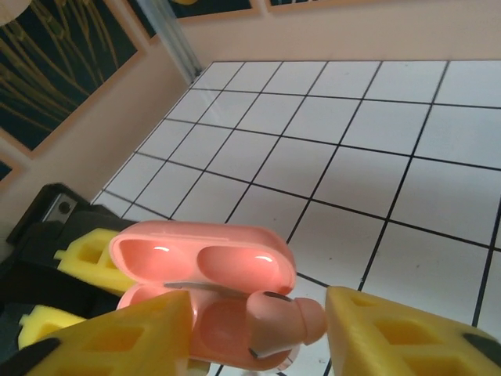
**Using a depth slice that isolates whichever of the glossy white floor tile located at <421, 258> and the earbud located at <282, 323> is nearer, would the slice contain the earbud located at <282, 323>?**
yes

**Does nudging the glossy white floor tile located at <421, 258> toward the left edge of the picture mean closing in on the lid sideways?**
yes

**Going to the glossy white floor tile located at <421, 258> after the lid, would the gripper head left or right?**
right

